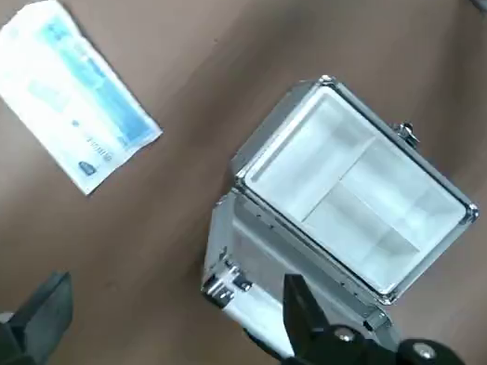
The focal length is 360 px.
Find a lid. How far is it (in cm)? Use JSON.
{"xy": [323, 162], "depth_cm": 44.7}
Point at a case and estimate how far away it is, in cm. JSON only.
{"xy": [334, 201], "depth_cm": 45.4}
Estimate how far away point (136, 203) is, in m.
0.535
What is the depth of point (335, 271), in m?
0.428
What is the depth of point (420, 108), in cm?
51.6
